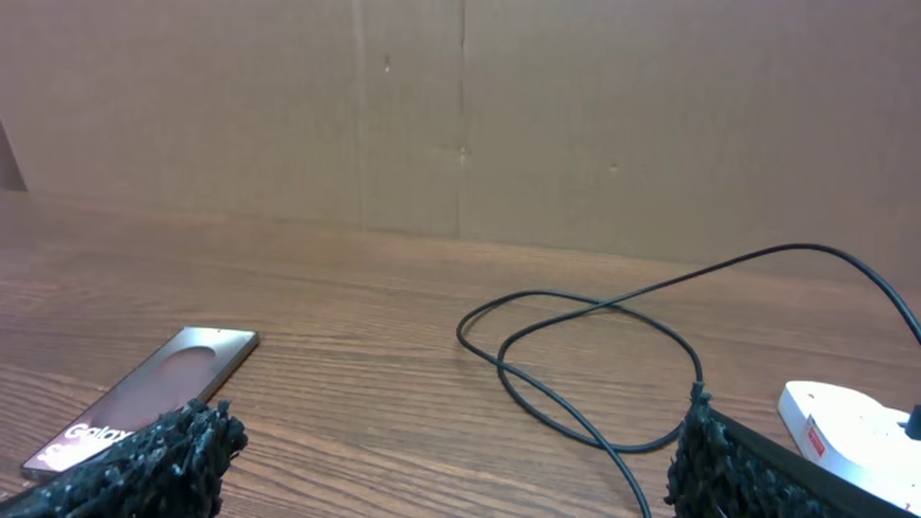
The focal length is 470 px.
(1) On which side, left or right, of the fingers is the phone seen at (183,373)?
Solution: left
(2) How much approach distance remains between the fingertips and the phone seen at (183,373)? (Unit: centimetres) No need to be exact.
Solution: 23
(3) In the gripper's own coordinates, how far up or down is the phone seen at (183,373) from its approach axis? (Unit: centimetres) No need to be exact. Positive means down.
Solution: 17
